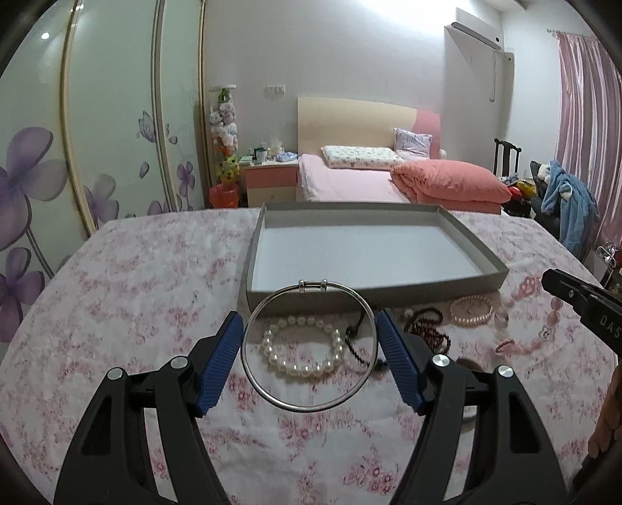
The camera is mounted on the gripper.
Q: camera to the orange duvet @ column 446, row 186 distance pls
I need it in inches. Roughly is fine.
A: That's 44 inches.
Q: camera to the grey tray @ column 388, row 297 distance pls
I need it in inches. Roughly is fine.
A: That's 9 inches.
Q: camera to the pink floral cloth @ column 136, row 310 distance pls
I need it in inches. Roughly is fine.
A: That's 9 inches.
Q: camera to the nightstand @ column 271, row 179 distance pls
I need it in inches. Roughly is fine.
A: That's 76 inches.
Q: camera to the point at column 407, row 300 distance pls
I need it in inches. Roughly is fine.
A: That's 9 inches.
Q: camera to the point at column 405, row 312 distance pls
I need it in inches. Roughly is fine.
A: That's 9 inches.
